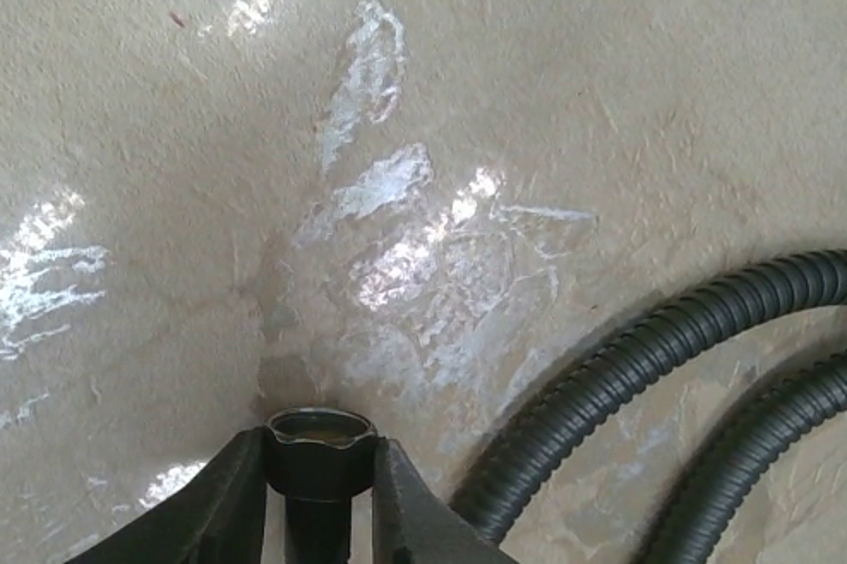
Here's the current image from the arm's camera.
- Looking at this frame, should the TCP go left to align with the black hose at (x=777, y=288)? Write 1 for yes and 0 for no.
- 0
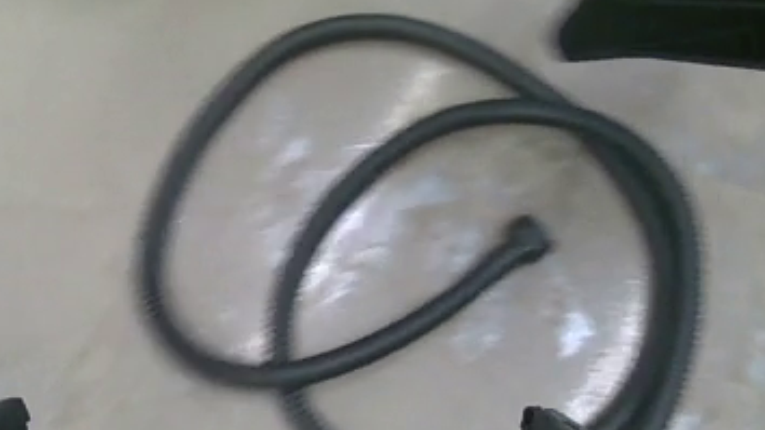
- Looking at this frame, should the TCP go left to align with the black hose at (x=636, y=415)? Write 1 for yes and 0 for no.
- 0
